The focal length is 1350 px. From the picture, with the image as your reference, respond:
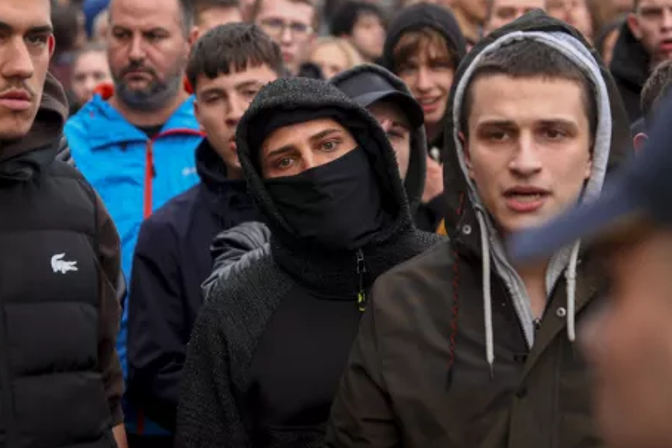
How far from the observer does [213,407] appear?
3877 mm

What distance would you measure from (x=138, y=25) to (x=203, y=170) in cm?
144

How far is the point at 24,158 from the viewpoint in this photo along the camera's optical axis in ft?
12.1

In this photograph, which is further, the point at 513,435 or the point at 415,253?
the point at 415,253

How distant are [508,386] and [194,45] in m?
3.15

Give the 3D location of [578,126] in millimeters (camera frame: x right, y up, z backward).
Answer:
(602, 242, -3352)

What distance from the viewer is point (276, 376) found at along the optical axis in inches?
148

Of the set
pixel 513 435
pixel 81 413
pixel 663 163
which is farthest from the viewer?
pixel 81 413

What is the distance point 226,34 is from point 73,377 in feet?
7.53

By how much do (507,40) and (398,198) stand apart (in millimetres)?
789

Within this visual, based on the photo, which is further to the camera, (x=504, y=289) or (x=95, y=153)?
(x=95, y=153)

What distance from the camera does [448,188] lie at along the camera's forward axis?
11.4ft

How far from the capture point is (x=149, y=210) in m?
5.68

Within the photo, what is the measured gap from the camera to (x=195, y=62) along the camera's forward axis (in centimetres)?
560

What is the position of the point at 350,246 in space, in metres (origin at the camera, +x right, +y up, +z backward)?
(0.04, -0.07, -3.98)

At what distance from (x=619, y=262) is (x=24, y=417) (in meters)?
2.34

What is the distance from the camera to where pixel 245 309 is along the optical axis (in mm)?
3909

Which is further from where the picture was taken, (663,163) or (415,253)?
(415,253)

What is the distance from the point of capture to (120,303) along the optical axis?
4183mm

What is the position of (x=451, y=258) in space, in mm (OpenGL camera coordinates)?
(282, -83, -3312)

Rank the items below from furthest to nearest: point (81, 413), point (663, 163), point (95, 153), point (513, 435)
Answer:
1. point (95, 153)
2. point (81, 413)
3. point (513, 435)
4. point (663, 163)

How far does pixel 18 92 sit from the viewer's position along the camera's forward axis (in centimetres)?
365

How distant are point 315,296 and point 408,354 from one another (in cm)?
79
